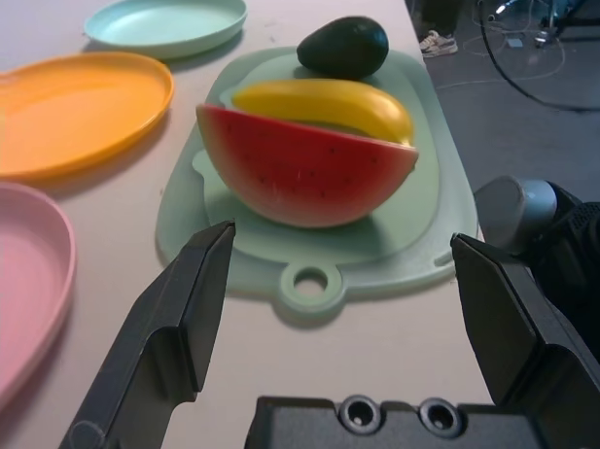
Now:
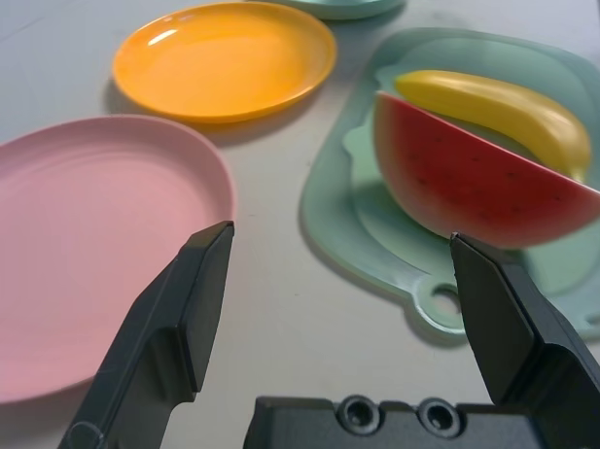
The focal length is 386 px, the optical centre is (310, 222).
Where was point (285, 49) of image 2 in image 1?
[126, 92]
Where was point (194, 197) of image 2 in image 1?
[38, 254]
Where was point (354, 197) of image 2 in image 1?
[208, 213]
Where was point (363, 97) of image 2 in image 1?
hidden
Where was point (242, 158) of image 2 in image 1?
[90, 203]
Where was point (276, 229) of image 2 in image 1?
[133, 263]
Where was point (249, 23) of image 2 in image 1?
[85, 75]
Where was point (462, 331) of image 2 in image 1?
[326, 306]
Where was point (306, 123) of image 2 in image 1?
[155, 156]
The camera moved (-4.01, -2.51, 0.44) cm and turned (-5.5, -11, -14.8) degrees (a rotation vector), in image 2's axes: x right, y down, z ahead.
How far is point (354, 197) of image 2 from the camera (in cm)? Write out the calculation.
Same point in image 1: (208, 213)
Lens distortion: small
Corrected for the turn = (208, 213) rotated by (5.5, 11, 14.8) degrees = (293, 161)
Parallax in x = 293 - 354 = -61 px
Pixels from centre = 293 - 310 = -17 px
Depth = (focal length * move right - pixels from centre * move ahead) / parallax = (386 * (-4.01) - (-17) * 0.44) / (-61) = (-1547.86 - (-7.48)) / (-61) = -1540.38 / (-61) = 25.3 cm
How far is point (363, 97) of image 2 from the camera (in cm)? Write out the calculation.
Same point in image 1: hidden, so can't triangulate
Depth by eye ~ 32.9 cm
